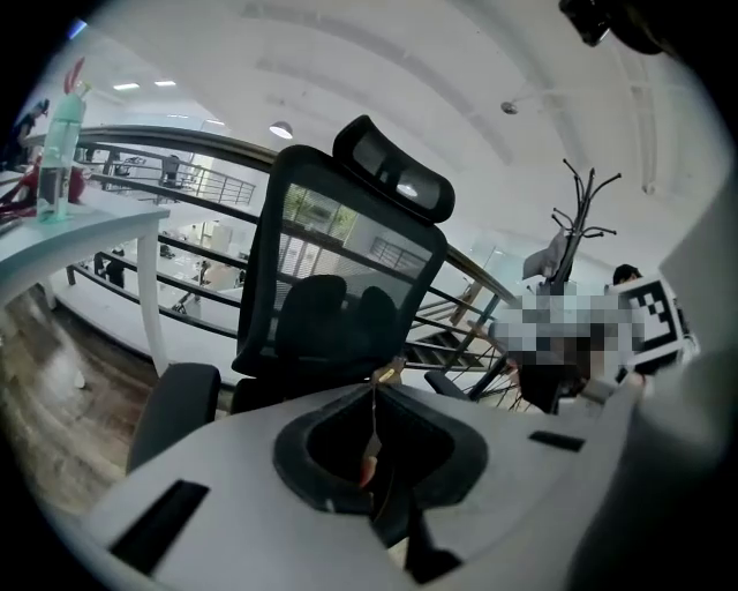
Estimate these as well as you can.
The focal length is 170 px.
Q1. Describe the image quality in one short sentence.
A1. The image has strong fisheye distortion with dark corners, and a patch on the right is pixelated.

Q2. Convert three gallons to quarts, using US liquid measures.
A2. 12 quarts

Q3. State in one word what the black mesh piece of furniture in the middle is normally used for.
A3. Sitting

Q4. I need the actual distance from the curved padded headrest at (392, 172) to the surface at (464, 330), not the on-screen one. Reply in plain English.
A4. It comes to 106.2 centimetres.

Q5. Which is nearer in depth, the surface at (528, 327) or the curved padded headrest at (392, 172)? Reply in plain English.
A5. It looks like the surface at (528, 327) is nearer.

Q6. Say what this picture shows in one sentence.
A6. A wide-angle wrist or gripper camera view shows a black mesh office chair in front of a railing on an upper floor, with a table holding a bottle on the left and a coat rack on the right.

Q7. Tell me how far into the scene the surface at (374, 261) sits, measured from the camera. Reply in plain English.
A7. 43.0 centimetres or so.

